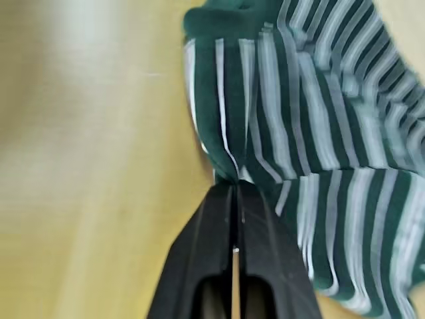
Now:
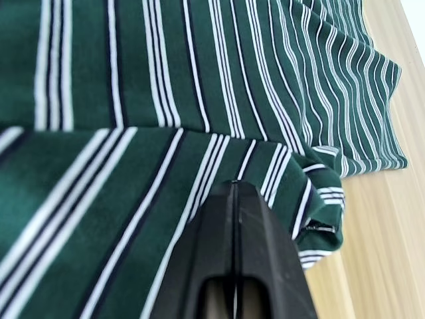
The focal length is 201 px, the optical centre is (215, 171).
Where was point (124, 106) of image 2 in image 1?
moved
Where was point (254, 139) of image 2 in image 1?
moved
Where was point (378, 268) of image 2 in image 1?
out of view
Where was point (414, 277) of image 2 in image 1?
out of view
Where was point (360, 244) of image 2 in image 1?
out of view
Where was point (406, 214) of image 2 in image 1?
out of view
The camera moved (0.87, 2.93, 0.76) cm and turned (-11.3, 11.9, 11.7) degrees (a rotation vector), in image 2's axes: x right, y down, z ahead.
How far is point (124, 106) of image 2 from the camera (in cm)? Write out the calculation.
In image 1: it moved, so can't triangulate
Depth by eye ≈ 8.3 cm
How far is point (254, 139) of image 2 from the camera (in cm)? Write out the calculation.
In image 1: it moved, so can't triangulate
Depth by eye ≈ 12.1 cm
